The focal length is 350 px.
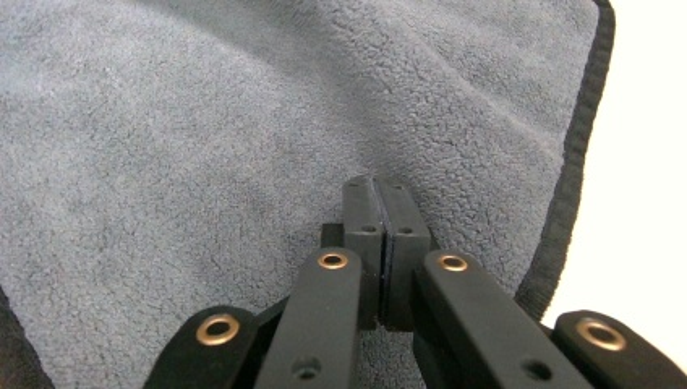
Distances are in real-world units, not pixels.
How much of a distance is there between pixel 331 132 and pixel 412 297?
8.2 centimetres

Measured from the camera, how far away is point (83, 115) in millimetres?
142

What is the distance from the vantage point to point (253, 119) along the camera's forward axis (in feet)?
0.470

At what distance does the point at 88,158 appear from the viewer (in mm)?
131

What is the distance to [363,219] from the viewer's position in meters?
0.086

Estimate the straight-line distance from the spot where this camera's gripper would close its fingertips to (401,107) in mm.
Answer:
43

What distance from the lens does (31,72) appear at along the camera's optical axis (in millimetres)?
158

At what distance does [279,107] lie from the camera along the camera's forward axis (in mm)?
147

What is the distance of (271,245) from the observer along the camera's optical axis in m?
0.118

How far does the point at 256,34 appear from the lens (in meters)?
0.163

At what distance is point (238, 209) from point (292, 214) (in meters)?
0.019

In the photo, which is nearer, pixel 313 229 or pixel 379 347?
pixel 379 347

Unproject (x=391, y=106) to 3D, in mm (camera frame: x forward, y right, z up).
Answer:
(129, 18, 32)

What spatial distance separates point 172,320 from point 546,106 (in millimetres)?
171

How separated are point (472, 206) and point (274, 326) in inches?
3.13

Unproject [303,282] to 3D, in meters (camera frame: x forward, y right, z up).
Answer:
(0.065, -0.007, -0.016)

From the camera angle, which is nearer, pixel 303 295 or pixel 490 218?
pixel 303 295

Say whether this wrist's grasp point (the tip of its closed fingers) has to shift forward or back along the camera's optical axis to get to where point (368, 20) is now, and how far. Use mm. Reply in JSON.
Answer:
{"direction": "forward", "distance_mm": 23}

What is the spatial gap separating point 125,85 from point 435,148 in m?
0.132

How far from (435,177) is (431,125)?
1.9cm

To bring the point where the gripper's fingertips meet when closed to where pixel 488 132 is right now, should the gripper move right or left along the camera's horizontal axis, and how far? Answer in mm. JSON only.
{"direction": "right", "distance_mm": 46}

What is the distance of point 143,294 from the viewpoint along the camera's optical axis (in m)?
0.104

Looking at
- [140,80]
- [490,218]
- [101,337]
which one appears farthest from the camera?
[140,80]

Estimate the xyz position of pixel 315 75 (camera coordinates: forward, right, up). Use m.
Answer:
(0.149, -0.012, 0.050)

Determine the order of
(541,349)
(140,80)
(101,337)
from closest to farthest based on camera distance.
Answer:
(541,349) → (101,337) → (140,80)

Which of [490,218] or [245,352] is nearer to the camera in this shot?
[245,352]

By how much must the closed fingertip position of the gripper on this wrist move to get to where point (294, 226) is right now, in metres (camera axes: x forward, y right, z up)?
(0.010, -0.026, -0.005)
